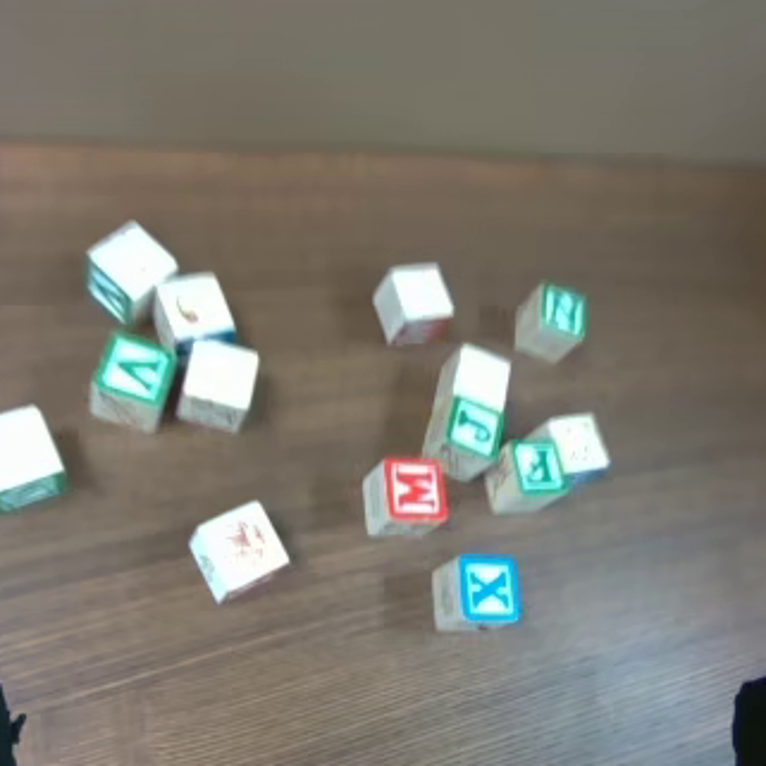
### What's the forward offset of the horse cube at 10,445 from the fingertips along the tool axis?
approx. 20.7cm

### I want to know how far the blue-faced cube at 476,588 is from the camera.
approx. 35.8cm

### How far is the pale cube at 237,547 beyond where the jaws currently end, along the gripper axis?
approx. 20.2cm

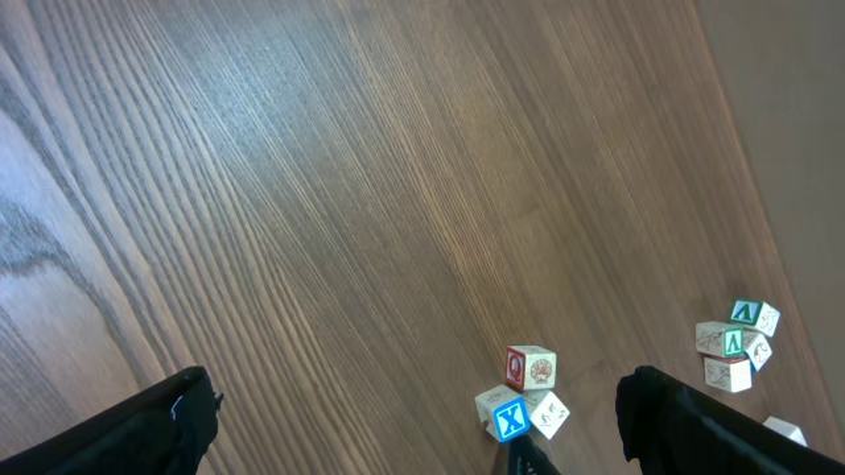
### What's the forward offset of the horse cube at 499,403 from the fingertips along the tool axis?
approx. 18.0cm

